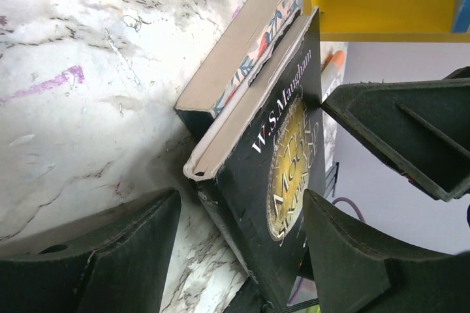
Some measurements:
the floral book at (239,53) depth from viewpoint (m): 0.151
